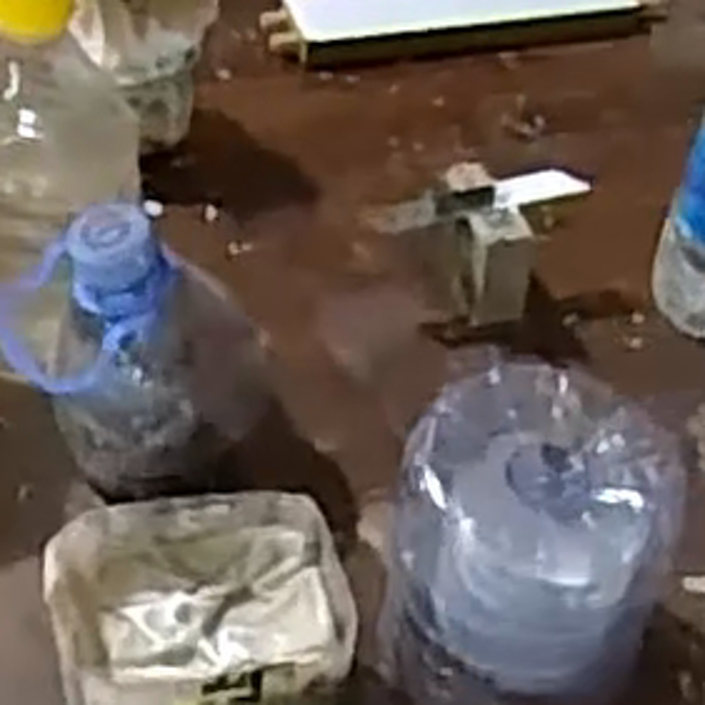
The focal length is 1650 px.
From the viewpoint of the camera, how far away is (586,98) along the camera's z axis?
0.877m

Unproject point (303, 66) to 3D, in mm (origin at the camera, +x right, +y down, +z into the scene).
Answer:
(-25, -147, 866)

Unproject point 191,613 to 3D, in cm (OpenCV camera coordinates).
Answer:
(-5.6, 9.1, 56.6)

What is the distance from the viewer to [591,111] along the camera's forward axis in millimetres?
874

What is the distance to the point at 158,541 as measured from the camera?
1.925 feet

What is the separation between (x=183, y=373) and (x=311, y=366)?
0.116 meters

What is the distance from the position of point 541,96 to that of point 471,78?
3.8 cm

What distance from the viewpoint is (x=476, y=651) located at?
580mm

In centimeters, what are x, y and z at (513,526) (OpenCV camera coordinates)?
(5.7, 6.2, 58.4)

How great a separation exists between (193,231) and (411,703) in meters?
0.268

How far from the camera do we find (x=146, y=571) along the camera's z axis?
0.585m

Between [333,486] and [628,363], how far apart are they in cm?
16.3

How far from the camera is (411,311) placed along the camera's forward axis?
746mm

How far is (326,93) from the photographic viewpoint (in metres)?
0.852

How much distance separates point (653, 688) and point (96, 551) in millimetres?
219

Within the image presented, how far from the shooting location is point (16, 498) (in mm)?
658

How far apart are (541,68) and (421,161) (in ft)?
0.347

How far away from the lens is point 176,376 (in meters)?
0.606
